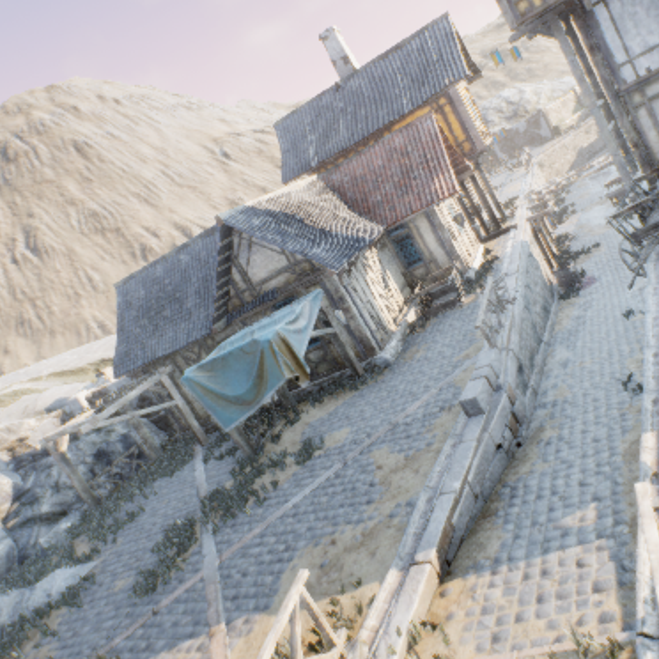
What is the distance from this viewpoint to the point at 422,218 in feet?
67.6

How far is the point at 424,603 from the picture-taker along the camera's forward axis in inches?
312

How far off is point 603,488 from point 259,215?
13.2 m

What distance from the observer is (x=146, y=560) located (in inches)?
574

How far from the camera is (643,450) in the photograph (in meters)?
7.73

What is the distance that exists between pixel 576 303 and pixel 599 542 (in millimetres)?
16398

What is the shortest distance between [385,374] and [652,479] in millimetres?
10061

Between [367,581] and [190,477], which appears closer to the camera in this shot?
[367,581]

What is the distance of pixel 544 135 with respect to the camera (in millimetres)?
51574

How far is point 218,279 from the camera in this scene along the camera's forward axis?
18094 mm

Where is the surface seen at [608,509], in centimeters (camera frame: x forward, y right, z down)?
(787, 397, 252)

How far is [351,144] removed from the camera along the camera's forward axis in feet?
82.9

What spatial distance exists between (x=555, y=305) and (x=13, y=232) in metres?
80.8

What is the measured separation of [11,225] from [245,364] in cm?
8175

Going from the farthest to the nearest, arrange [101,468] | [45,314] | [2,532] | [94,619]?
1. [45,314]
2. [101,468]
3. [2,532]
4. [94,619]

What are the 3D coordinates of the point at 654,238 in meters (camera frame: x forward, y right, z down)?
(13.58, 8.41, -2.36)

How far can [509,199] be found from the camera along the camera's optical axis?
3230cm

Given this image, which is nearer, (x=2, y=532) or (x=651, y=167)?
(x=651, y=167)

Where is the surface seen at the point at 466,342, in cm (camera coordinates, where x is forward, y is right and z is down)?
(1559, 389, 32)

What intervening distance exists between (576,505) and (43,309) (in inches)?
2927

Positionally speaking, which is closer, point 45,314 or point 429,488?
point 429,488

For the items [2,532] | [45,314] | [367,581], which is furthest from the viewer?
[45,314]

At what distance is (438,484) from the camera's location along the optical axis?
10.1 m
